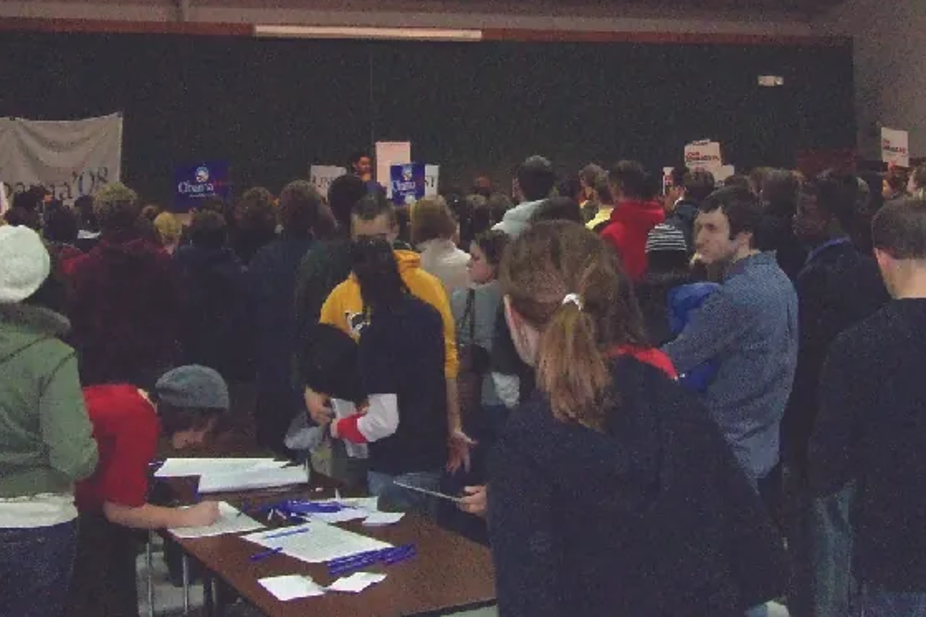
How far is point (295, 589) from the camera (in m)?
2.664
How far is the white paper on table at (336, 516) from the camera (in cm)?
325.8
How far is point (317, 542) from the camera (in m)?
2.990
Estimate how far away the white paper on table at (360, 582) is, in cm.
267.6
